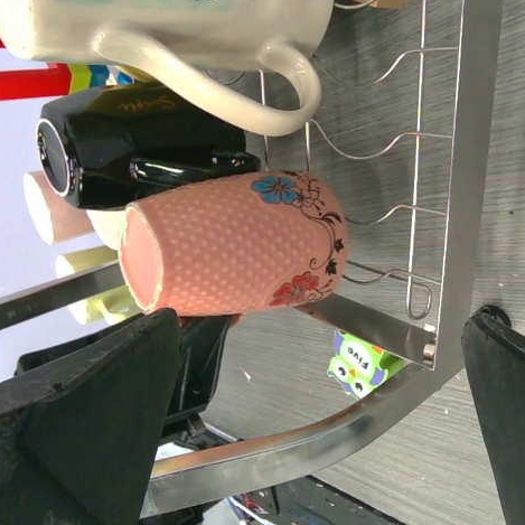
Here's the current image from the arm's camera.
The green owl packet seen at (x=364, y=365) on the left side of the tool?
Answer:
No.
The white-lined mug seen at (x=169, y=31) on the left side of the tool?
Answer:
Yes.
The salmon mug seen at (x=232, y=250) on the left side of the tool?
Answer:
Yes.
how far is the white-lined mug seen at (x=169, y=31) in front of gripper along the direction its pointing
Answer:
About 12.5 cm.
What is the remaining forward travel for the fingers to reach the salmon mug seen at (x=232, y=250)?
Answer:
About 7.3 cm.
Along the approach direction, how far must the gripper still advance to reach the green owl packet seen at (x=364, y=365)?
Answer:
About 9.3 cm.
